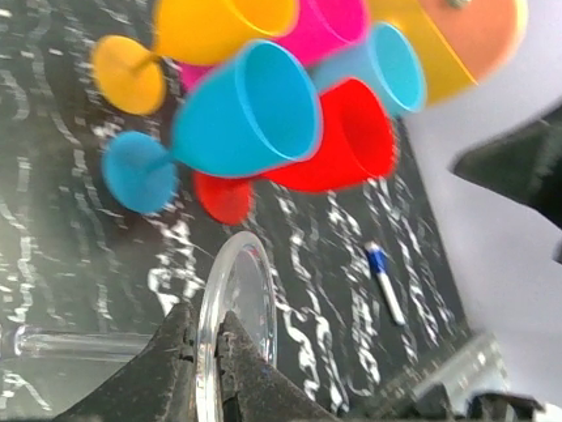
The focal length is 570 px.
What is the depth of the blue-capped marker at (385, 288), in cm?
72.5
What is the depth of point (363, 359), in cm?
66.1
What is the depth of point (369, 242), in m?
0.719
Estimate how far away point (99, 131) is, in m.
0.480
